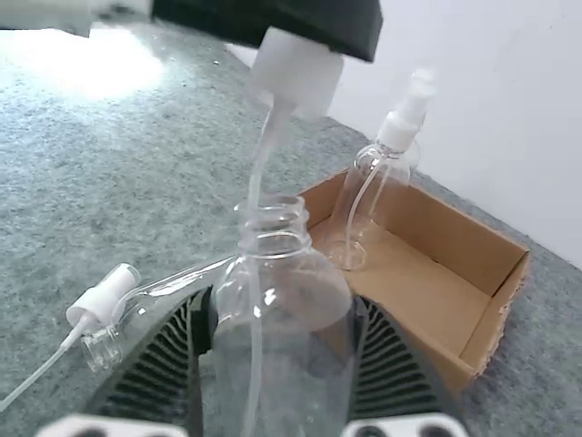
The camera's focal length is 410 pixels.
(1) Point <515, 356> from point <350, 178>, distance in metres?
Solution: approximately 0.183m
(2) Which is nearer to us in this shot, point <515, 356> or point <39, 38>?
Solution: point <515, 356>
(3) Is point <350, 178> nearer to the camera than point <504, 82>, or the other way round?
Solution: point <350, 178>
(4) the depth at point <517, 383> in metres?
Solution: approximately 0.290m
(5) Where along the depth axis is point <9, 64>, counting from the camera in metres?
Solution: approximately 0.467m
